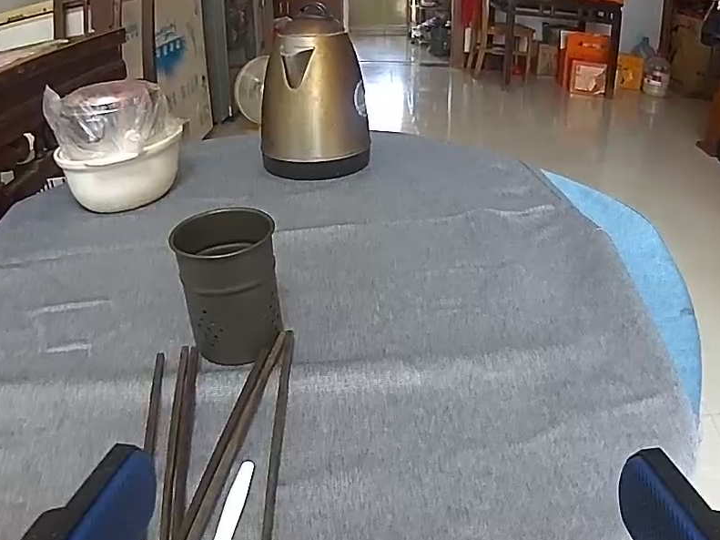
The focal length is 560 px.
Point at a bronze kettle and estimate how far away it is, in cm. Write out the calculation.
Location: (312, 98)
Opposite edges: (263, 91), (364, 91)
Apparent span = 364 - 263 = 101 px
Physical span ≈ 13.7 cm
Depth = focal length × physical span / apparent span = 560 × 13.7 / 101 = 76.0 cm
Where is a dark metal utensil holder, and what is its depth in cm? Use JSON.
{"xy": [227, 282], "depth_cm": 38.8}
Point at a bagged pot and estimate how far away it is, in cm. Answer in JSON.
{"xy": [115, 152], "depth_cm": 61.9}
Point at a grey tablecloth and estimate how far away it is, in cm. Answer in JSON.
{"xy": [464, 325], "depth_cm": 47.4}
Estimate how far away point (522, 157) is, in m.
2.586
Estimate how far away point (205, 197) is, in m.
0.706
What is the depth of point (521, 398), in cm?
40.0
